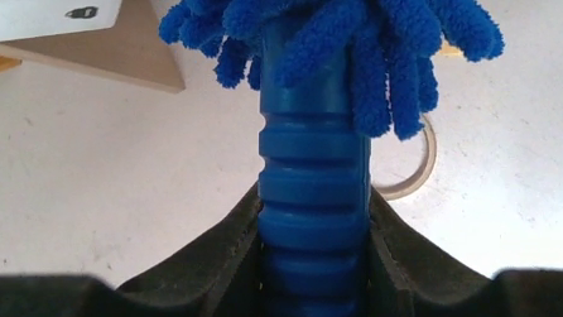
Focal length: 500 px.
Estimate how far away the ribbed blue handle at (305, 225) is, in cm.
11.1
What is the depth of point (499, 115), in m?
0.434
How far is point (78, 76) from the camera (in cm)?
55.9
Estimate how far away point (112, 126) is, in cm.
54.4
